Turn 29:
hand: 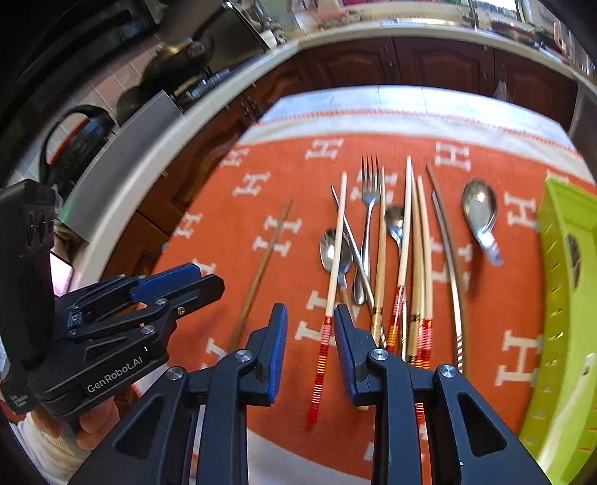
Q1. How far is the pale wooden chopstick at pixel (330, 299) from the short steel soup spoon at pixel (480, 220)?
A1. 0.160m

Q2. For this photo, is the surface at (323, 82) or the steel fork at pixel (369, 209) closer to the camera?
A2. the steel fork at pixel (369, 209)

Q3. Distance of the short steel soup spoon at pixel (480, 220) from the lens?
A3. 0.171m

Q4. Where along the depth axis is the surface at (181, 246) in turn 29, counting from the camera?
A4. 0.303m

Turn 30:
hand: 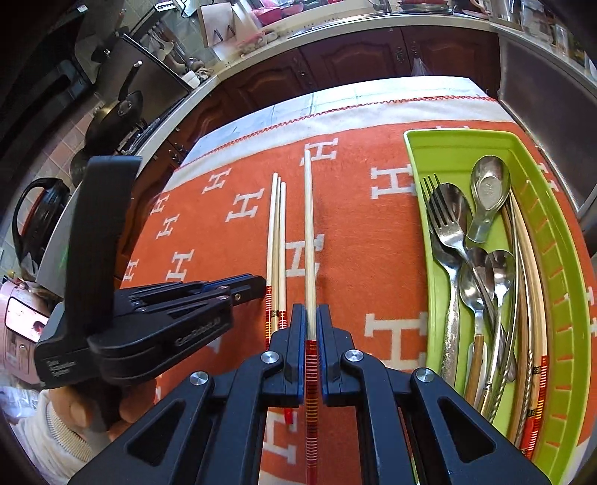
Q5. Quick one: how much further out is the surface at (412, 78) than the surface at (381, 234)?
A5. 0.125m

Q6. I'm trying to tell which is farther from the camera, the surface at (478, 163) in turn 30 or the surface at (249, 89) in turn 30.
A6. the surface at (249, 89) in turn 30

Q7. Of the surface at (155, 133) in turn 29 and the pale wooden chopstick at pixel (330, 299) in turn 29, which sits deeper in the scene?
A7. the surface at (155, 133) in turn 29

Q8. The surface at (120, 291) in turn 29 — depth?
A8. 0.122m

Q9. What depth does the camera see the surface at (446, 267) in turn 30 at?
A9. 0.143m

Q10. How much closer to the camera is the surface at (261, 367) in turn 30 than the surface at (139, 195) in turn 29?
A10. 0.256m

